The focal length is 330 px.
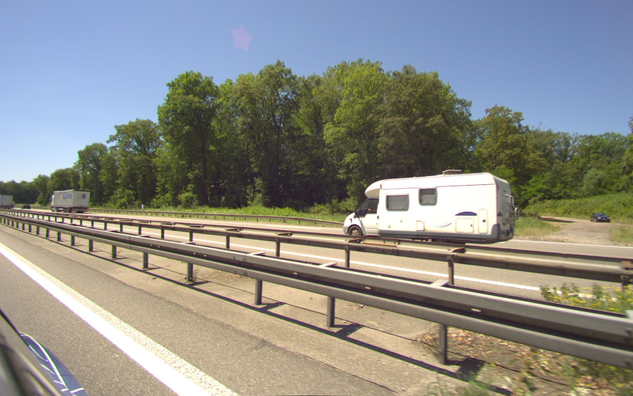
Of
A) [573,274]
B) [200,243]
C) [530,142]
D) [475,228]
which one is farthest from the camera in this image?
[530,142]

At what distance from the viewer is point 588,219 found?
9751mm

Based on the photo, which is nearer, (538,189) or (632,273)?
(632,273)

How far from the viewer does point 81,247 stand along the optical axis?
10856 mm

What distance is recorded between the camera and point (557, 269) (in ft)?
14.9

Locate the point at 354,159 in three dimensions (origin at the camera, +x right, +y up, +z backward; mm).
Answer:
(6084, 5233, -46915)

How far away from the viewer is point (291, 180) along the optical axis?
59176mm

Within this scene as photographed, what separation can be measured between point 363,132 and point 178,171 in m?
48.6

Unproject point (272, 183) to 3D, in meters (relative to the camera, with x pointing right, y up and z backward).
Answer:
(-6.29, 2.03, -52.80)

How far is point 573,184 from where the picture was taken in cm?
944

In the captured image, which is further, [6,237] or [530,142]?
[530,142]

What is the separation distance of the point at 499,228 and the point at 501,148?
4523cm

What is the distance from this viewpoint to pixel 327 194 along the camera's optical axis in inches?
1918

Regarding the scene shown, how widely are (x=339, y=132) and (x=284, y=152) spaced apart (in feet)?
38.1

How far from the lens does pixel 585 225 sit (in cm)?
980

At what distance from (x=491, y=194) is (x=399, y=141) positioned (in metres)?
24.3

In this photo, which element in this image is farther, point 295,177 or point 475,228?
point 295,177

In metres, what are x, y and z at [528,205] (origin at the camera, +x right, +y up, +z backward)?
(6.65, -0.26, -10.08)

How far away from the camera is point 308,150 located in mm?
51320

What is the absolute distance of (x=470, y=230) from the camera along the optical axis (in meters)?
11.1

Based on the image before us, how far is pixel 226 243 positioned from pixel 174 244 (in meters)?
1.83

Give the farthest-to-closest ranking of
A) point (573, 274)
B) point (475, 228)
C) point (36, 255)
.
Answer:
point (475, 228) > point (36, 255) > point (573, 274)

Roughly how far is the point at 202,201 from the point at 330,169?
28611mm
